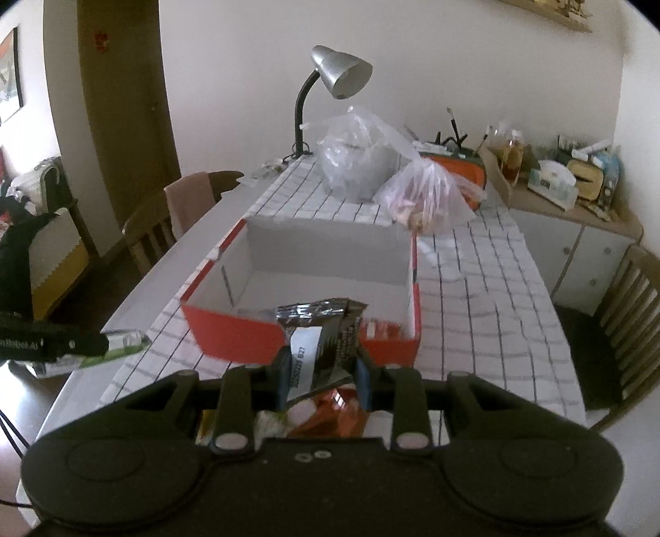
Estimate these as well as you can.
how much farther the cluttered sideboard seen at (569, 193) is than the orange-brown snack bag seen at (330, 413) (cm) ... 39.5
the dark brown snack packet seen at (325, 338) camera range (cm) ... 12.7
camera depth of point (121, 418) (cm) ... 5.5
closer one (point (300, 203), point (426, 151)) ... point (426, 151)
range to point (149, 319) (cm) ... 46.4
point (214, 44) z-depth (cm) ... 86.3
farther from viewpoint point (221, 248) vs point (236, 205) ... point (236, 205)
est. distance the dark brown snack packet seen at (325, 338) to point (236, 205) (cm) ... 72.1
